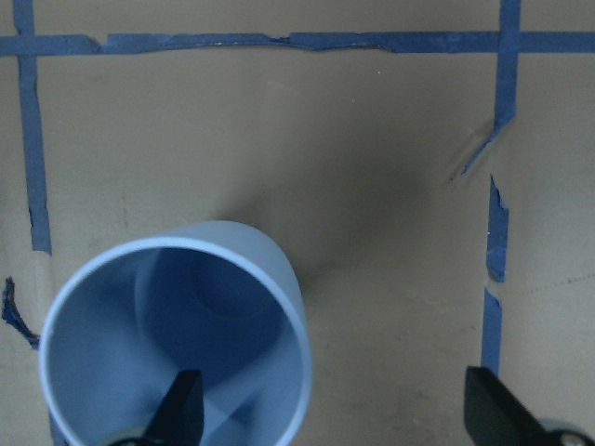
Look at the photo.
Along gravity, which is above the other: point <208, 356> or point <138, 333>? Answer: Point <138, 333>
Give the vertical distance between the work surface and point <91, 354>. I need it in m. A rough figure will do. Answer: ~0.08 m
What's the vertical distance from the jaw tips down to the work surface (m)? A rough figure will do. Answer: ~0.07 m
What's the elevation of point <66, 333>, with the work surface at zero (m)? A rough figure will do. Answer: ~0.09 m
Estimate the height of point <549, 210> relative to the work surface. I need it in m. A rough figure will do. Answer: ~0.00 m
